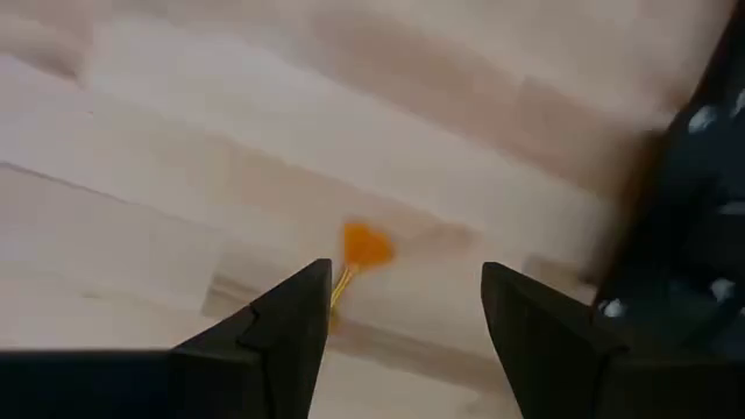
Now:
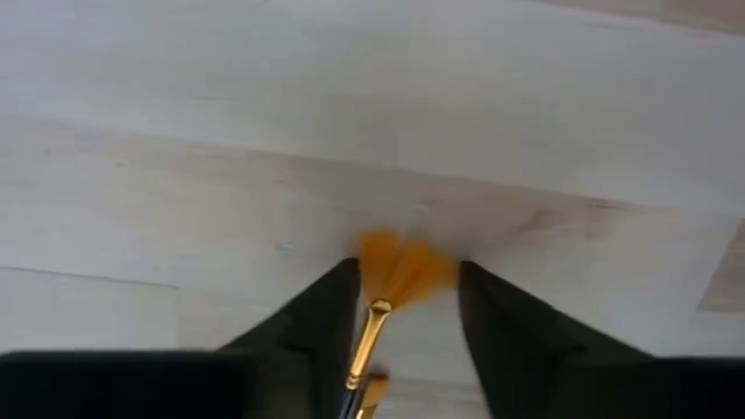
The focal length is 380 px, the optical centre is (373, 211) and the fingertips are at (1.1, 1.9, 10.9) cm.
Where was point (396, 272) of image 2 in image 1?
[366, 248]
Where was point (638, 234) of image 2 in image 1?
[483, 250]
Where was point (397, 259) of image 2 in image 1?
[368, 240]
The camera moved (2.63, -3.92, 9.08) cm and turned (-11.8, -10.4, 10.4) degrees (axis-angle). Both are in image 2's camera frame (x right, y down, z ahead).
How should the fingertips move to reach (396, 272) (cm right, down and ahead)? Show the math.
Same point in image 1: (366, 248)
Lens distortion: small
With the camera's turn undone = (366, 248) rotated by (11.8, 10.4, -10.4) degrees = (435, 164)
Disparity in y = 164 - 272 = -108 px
Pixels from centre = 164 - 211 = -47 px
Depth = (focal length × move down - pixels from centre × move ahead) / disparity = (380 × (-3.92) - (-47) × 9.08) / (-108) = (-1489.6 - (-426.76)) / (-108) = -1062.84 / (-108) = 9.8 cm
Right of the camera = (x - centre x) × depth / focal length = (396 - 373) × 9.8 / 380 = 0.6 cm
Down from the camera = (y - centre y) × depth / focal length = (272 - 211) × 9.8 / 380 = 1.6 cm
Offset = (right, down, depth) - fingertips = (0.6, 1.6, 9.8) - (1.1, 1.9, 10.9) = (-0.5, -0.3, -1.1) cm
Would the fingertips close on that exact spot? yes
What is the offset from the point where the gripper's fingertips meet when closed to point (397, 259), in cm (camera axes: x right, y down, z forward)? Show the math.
Same point in image 1: (368, 240)
Lens distortion: small
With the camera's turn undone = (368, 240) rotated by (11.8, 10.4, -10.4) degrees = (436, 156)
Disparity in y = 156 - 259 = -103 px
Pixels from centre = 156 - 211 = -55 px
Depth = (focal length × move down - pixels from centre × move ahead) / disparity = (380 × (-3.92) - (-55) × 9.08) / (-103) = (-1489.6 - (-499.4)) / (-103) = -990.2 / (-103) = 9.6 cm
Right of the camera = (x - centre x) × depth / focal length = (397 - 373) × 9.6 / 380 = 0.6 cm
Down from the camera = (y - centre y) × depth / focal length = (259 - 211) × 9.6 / 380 = 1.2 cm
Offset = (right, down, depth) - fingertips = (0.6, 1.2, 9.6) - (1.1, 1.9, 10.9) = (-0.5, -0.7, -1.3) cm
Would the fingertips close on that exact spot? maybe
